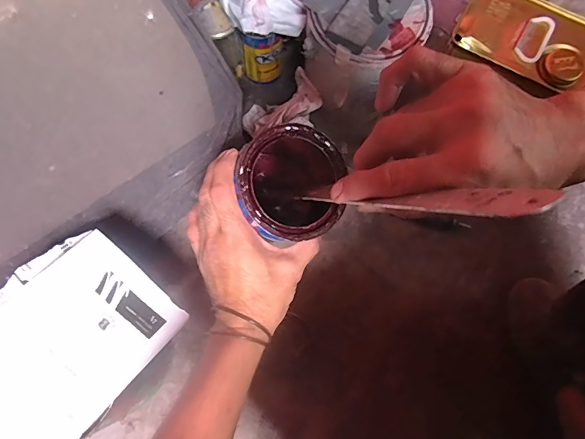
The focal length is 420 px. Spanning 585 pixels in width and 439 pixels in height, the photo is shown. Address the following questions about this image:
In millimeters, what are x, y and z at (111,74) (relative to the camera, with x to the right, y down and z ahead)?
(-208, -167, 479)

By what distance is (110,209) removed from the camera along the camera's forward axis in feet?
1.890

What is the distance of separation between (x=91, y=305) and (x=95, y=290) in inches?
0.64

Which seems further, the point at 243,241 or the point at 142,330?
the point at 142,330

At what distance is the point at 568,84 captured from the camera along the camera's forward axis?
46.2 centimetres

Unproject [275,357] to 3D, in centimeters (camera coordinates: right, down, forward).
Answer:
(-2.6, 20.6, 62.5)

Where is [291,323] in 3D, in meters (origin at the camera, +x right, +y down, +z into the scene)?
(-0.001, 0.159, 0.637)

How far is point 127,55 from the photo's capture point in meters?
0.473

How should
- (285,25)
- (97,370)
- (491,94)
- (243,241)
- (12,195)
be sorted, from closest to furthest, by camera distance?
(491,94)
(243,241)
(97,370)
(12,195)
(285,25)

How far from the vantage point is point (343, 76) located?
21.76 inches

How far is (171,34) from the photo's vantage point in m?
0.474

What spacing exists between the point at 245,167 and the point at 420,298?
39.6 centimetres

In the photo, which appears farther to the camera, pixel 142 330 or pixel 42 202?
pixel 42 202

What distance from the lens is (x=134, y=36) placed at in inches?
18.25

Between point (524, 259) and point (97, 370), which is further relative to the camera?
point (524, 259)

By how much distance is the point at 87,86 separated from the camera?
48.0cm

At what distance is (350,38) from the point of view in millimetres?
509

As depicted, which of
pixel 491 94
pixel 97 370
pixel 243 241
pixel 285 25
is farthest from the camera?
pixel 285 25

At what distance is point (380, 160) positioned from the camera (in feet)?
0.893

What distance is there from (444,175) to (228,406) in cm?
22.7

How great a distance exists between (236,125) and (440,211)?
0.411 meters

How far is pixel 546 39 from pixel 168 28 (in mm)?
427

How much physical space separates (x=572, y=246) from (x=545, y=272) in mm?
68
